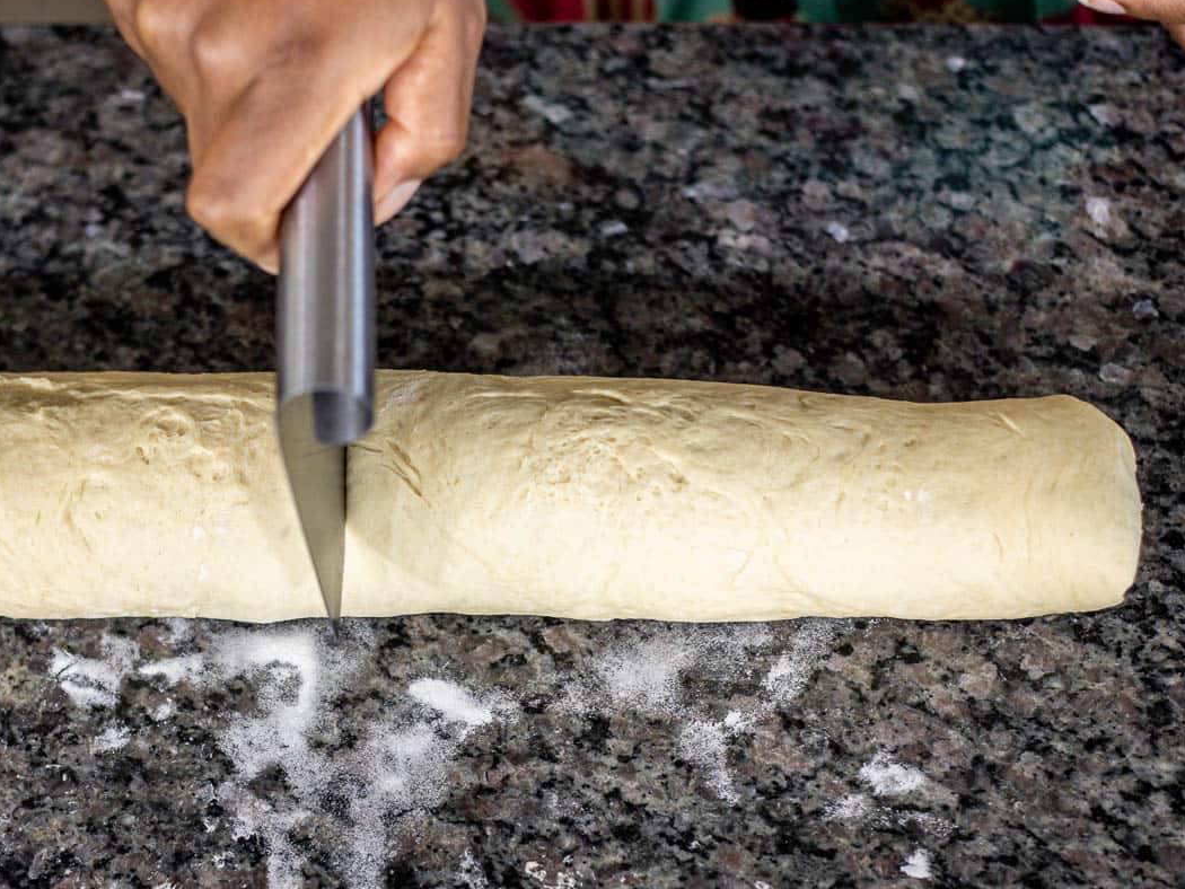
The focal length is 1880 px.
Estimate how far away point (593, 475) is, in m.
0.573
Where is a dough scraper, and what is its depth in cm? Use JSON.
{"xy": [326, 345], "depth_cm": 46.0}
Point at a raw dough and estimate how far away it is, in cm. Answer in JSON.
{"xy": [407, 505], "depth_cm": 57.9}
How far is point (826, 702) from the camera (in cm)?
60.8
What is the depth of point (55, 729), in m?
0.616
